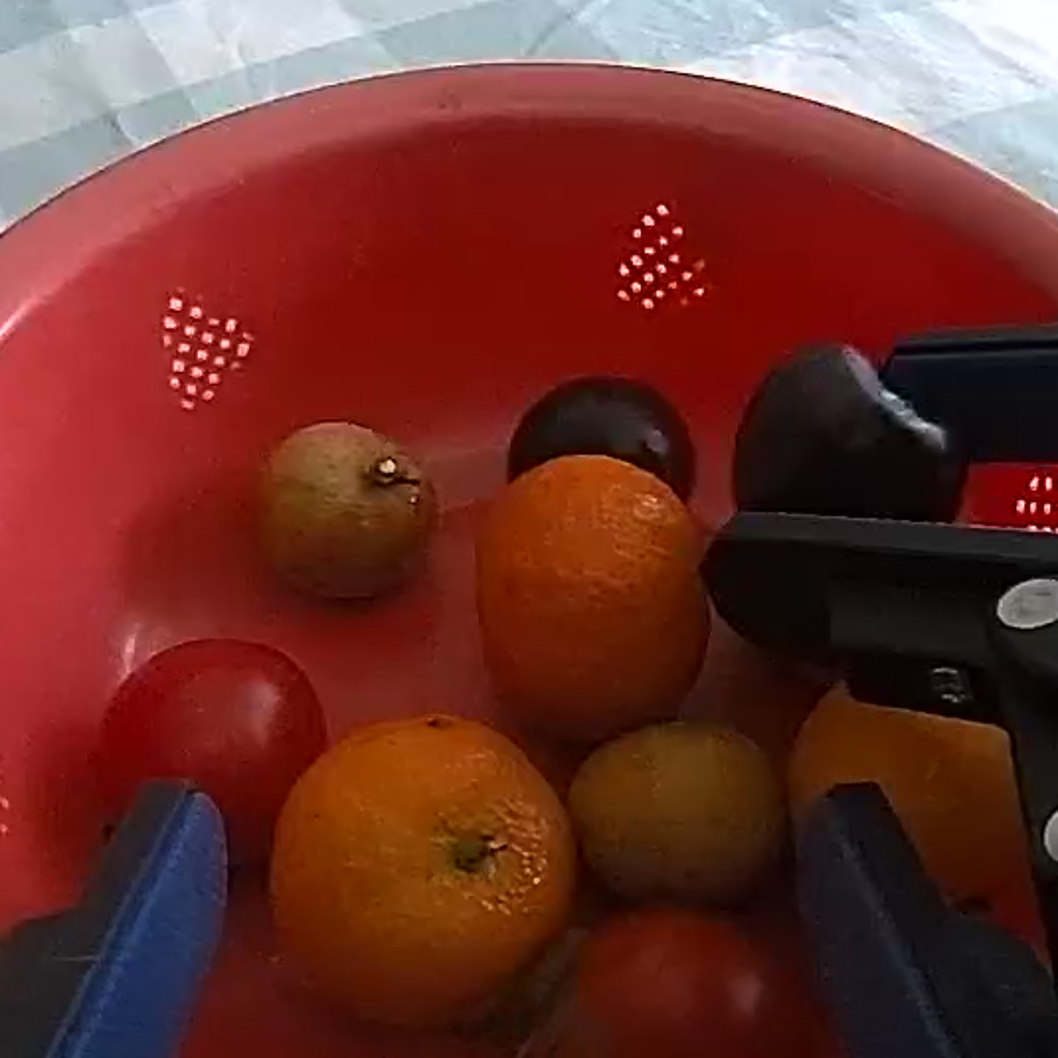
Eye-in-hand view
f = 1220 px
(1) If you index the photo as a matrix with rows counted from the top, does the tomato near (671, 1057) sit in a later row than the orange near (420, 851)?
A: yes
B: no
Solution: A
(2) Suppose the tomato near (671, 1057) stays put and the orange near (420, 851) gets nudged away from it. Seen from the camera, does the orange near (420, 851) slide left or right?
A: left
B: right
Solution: A
